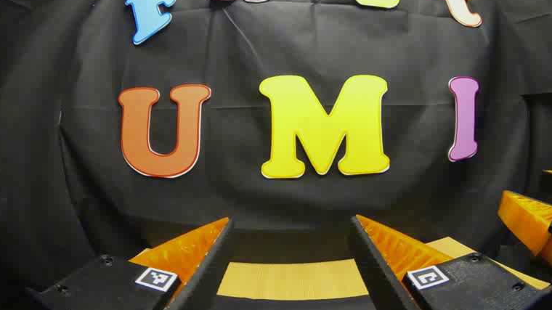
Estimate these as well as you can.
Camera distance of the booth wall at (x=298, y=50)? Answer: about 423 mm
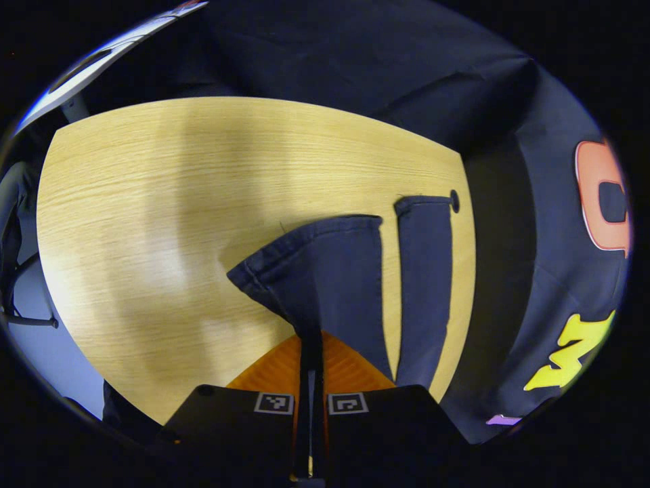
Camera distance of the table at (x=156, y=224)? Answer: about 123 mm
